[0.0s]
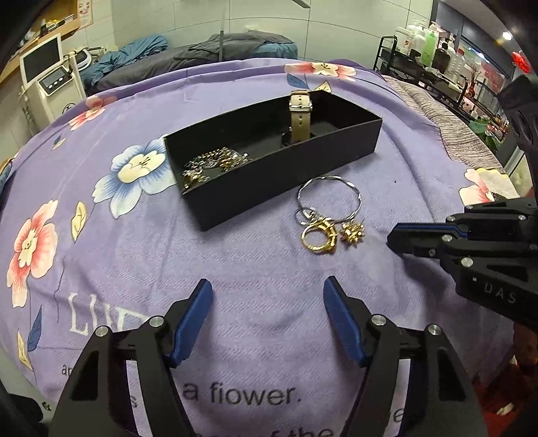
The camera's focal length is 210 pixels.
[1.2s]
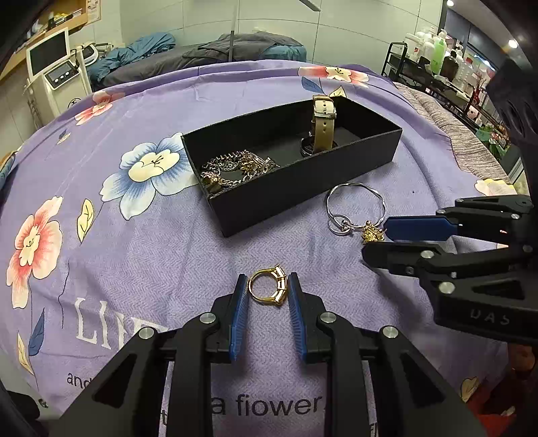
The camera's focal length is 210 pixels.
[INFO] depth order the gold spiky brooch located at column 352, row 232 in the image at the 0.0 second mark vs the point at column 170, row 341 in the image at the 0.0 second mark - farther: the gold spiky brooch located at column 352, row 232 in the image at the 0.0 second mark
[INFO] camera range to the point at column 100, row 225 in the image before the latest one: 15 cm
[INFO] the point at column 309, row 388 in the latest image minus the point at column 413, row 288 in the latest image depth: -3 cm
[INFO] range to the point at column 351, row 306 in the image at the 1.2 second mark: 11 cm
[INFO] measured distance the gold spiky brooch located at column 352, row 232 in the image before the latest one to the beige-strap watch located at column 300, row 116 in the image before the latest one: 11 cm
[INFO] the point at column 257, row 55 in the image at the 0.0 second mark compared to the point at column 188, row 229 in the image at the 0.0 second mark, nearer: the point at column 188, row 229 in the image at the 0.0 second mark
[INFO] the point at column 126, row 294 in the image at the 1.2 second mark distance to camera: 11 cm
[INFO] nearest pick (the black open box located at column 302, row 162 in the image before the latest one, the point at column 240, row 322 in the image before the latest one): the point at column 240, row 322 in the image before the latest one
